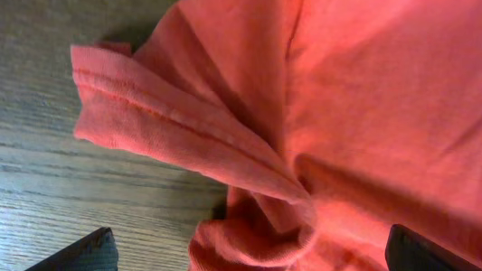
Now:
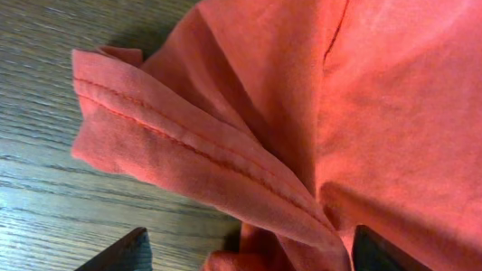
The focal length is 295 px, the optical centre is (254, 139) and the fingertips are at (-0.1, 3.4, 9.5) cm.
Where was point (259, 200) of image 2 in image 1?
[237, 163]
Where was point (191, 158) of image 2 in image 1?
[177, 131]
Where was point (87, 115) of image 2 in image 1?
[85, 100]
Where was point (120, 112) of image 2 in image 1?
[115, 95]
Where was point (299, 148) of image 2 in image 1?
[271, 123]
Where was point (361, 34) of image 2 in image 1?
[319, 22]
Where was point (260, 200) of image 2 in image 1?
[238, 163]
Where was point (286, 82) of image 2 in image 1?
[256, 67]
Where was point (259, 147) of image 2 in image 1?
[235, 122]
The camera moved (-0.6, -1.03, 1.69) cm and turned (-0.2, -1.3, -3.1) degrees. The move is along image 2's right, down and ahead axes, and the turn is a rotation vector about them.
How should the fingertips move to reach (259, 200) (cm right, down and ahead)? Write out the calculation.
In image 1: (237, 163)
Lens distortion: small
With the camera's turn undone = (237, 163) rotated by (0.2, 1.3, 3.1) degrees = (242, 161)
Shift in y = 161 - 200 = -39 px
Pixels from centre = 161 - 139 = 22 px
Depth = (focal length * move down - pixels from centre * move ahead) / shift = (295 * (-1.03) - 22 * 1.69) / (-39) = (-303.85 - 37.18) / (-39) = -341.03 / (-39) = 8.7 cm
Right of the camera = (x - centre x) * depth / focal length = (259 - 254) * 8.7 / 295 = 0.1 cm
Down from the camera = (y - centre y) * depth / focal length = (200 - 139) * 8.7 / 295 = 1.8 cm
From the fingertips = (right, down, depth) - fingertips = (0.1, 1.8, 8.7) - (-0.1, 3.4, 9.5) = (0.2, -1.6, -0.8) cm
Between the fingers? maybe
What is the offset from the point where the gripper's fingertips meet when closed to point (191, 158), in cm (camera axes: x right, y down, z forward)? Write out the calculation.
In image 1: (177, 131)
Lens distortion: small
With the camera's turn undone = (177, 131) rotated by (0.2, 1.3, 3.1) degrees = (185, 126)
Shift in y = 126 - 158 = -32 px
Pixels from centre = 126 - 139 = -13 px
Depth = (focal length * move down - pixels from centre * move ahead) / shift = (295 * (-1.03) - (-13) * 1.69) / (-32) = (-303.85 - (-21.97)) / (-32) = -281.88 / (-32) = 8.8 cm
Right of the camera = (x - centre x) * depth / focal length = (191 - 254) * 8.8 / 295 = -1.9 cm
Down from the camera = (y - centre y) * depth / focal length = (158 - 139) * 8.8 / 295 = 0.6 cm
From the fingertips = (right, down, depth) - fingertips = (-1.9, 0.6, 8.8) - (-0.1, 3.4, 9.5) = (-1.8, -2.8, -0.7) cm
Between the fingers? no
